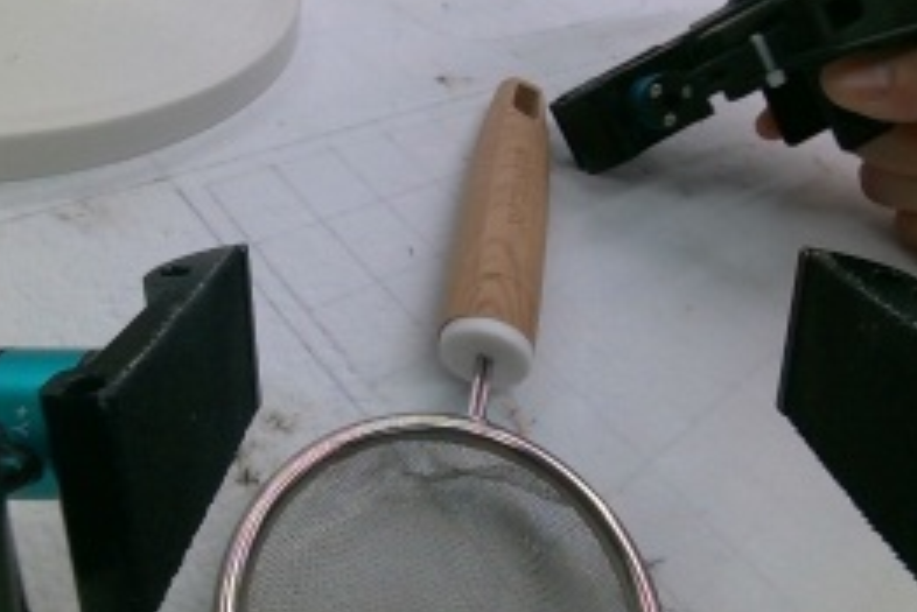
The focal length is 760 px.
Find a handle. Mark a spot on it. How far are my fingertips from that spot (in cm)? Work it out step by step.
Where the fingertips would meet: at (513, 309), depth: about 11.4 cm
Handle: at (491, 309), depth: about 15.8 cm
Forward = object depth - fingertip depth = 15.8 - 11.4 = 4.4 cm
Right of the fingertips: about -0.1 cm
Down from the fingertips: about 0.3 cm
Total distance = sqrt(forward^2 + right^2 + down^2) = sqrt(4.4^2 + (-0.1)^2 + 0.3^2) = 4.4 cm
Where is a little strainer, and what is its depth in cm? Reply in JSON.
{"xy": [435, 561], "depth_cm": 13.6}
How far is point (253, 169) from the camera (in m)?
0.202
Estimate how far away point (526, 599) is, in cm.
13.5
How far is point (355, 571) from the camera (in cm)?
13.1
